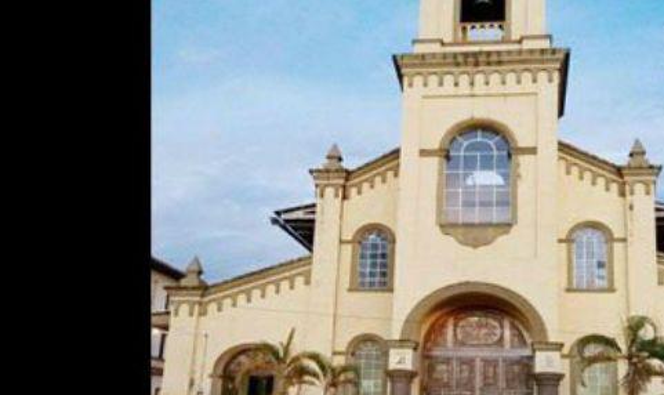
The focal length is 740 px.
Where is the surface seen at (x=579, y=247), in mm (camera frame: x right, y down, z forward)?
(6374, 1275, 18498)

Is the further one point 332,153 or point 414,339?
point 332,153

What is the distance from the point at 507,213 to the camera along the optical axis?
734 inches

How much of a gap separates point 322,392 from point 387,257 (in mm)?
3959

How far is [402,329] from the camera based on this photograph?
59.0 ft

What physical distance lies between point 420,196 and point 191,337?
23.8 ft

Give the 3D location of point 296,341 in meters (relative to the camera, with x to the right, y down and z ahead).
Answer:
(-0.94, 3.75, 19.29)

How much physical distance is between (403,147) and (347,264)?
3477 mm

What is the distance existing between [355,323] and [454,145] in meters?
5.42

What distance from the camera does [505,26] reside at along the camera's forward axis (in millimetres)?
20396

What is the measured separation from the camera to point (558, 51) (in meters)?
19.2

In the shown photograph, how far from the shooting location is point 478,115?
19540 mm

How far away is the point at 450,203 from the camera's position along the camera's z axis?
1915cm

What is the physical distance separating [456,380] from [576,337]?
3.19 meters

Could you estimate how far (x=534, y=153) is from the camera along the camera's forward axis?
18.9 metres

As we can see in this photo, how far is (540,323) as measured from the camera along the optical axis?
56.4 feet

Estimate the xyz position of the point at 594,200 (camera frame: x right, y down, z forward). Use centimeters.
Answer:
(684, 5, 1872)

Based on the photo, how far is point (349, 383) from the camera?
1831 cm

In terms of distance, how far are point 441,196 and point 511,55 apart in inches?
166

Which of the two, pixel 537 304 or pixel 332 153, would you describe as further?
pixel 332 153
